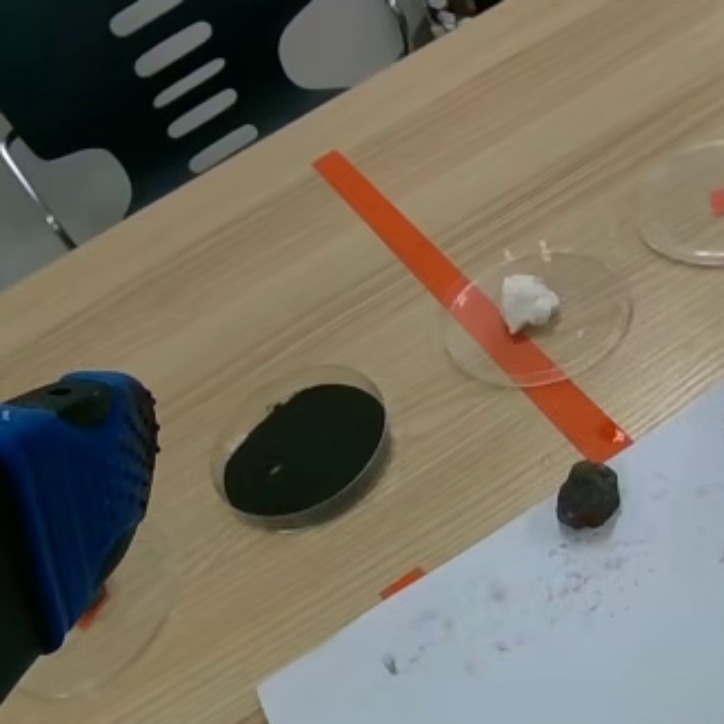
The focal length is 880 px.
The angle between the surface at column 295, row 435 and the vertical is 88°.
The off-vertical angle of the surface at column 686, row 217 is 90°.
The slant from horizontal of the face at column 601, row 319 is 0°.
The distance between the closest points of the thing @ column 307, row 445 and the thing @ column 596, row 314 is 1.5 in.
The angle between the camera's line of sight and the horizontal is 42°.
